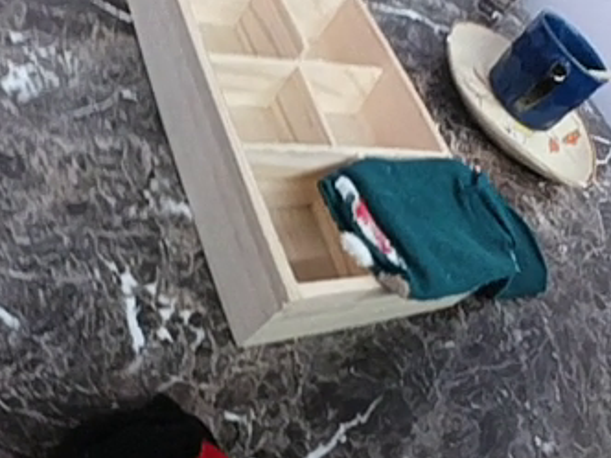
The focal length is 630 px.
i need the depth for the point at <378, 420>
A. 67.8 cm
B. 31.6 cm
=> B.
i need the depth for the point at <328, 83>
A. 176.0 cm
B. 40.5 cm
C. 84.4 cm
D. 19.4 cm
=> B.
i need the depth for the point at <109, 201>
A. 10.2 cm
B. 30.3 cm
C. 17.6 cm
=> B.
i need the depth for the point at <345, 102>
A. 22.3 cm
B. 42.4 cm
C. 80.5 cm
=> B.
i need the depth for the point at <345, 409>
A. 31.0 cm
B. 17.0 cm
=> A.
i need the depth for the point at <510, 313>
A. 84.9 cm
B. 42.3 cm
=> B.
